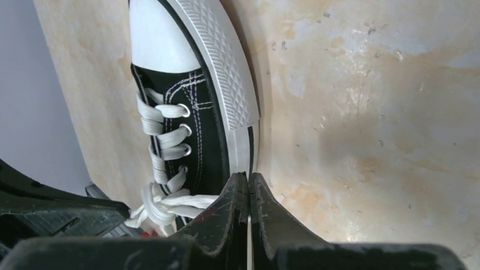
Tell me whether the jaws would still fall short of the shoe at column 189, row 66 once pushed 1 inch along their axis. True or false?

true

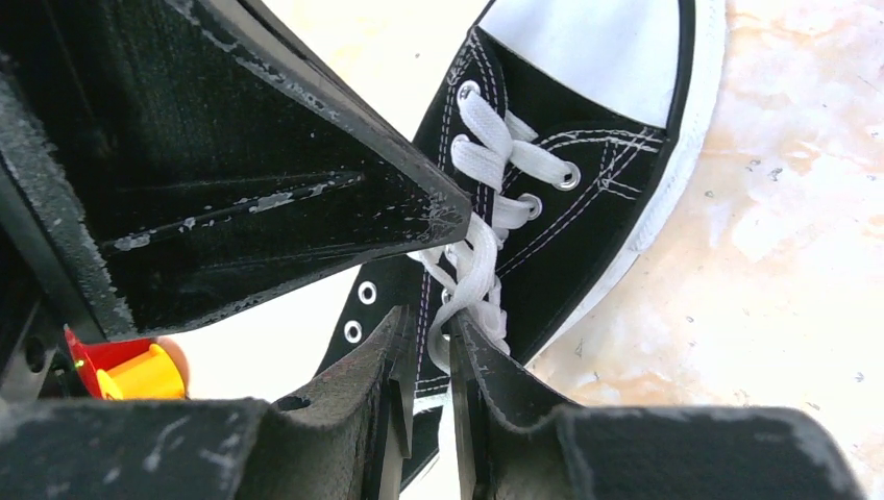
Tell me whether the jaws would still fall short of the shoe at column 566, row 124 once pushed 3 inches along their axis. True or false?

false

